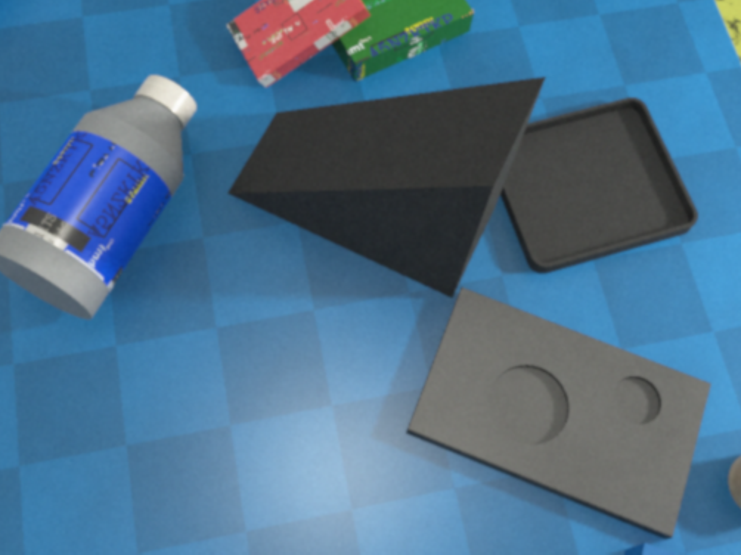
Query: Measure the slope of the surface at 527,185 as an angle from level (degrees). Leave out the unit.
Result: 0
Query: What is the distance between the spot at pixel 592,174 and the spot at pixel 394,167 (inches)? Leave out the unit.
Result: 5.9
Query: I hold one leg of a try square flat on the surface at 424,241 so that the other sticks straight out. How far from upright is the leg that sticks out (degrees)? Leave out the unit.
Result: 90
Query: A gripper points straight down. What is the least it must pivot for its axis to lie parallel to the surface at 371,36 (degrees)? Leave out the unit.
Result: 90
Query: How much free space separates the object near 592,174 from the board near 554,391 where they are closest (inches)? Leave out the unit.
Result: 1.0
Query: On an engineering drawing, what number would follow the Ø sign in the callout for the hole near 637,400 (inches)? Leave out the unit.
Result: 0.9
